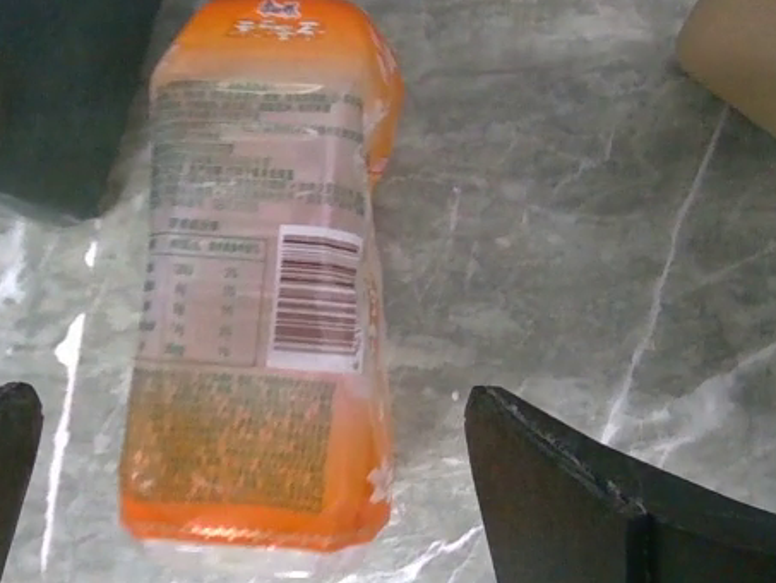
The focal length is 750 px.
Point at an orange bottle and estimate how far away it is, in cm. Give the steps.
Position in the image: (271, 268)
Opposite edges: (151, 224), (372, 230)
Span in the image = sqrt((372 - 151)**2 + (230 - 224)**2) = 221 px
Actual span ~ 5.2 cm
Depth = focal length * actual span / span in the image = 750 * 5.2 / 221 = 17.6 cm
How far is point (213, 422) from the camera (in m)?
0.168
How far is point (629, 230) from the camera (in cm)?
25.9
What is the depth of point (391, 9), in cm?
28.4
